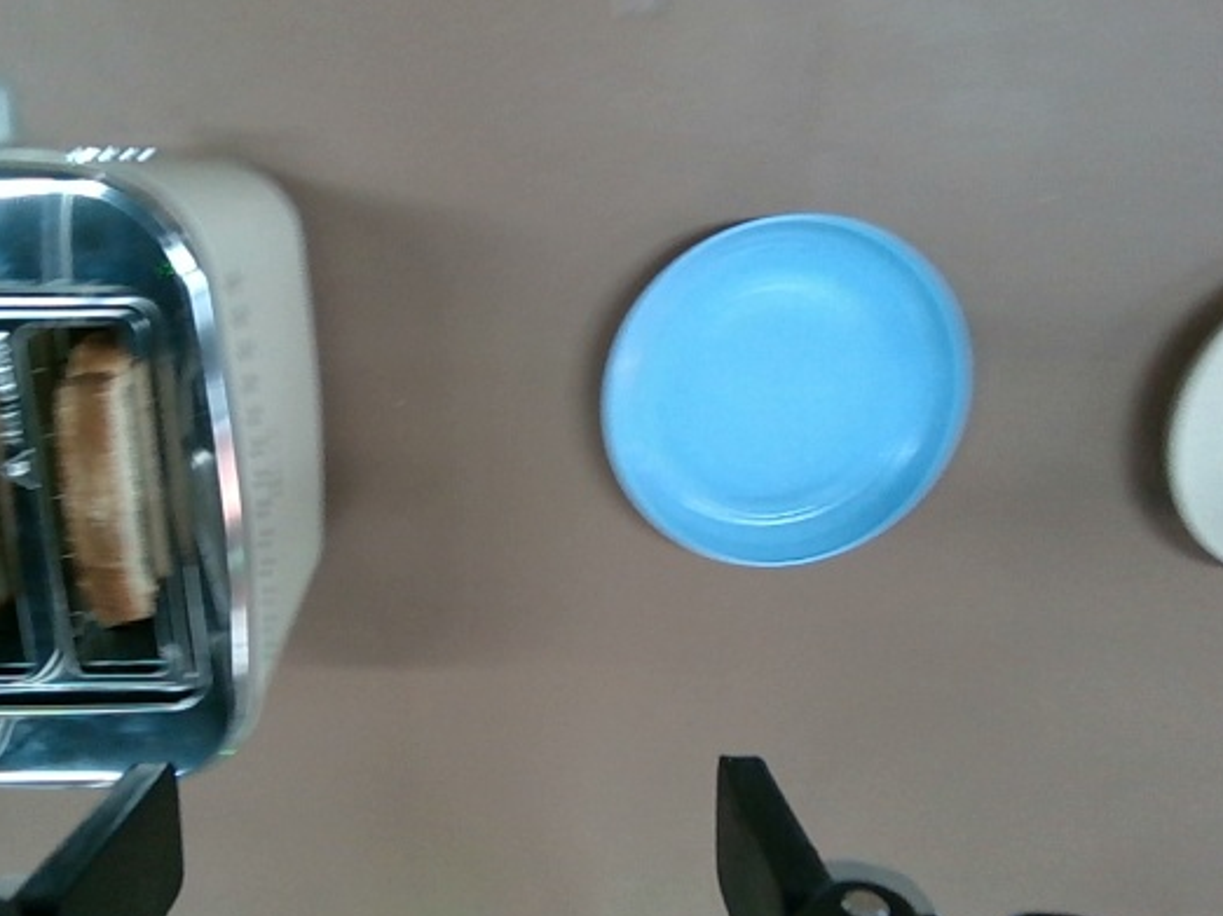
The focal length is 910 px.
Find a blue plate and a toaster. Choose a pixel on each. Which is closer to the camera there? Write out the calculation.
Blue plate: pixel (788, 383), depth ≈ 50.8 cm
Toaster: pixel (17, 254), depth ≈ 30.3 cm
Depths: 30.3 < 50.8
Closer: toaster
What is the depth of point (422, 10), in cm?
45.1
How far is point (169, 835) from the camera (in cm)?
14.5
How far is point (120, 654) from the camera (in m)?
0.36
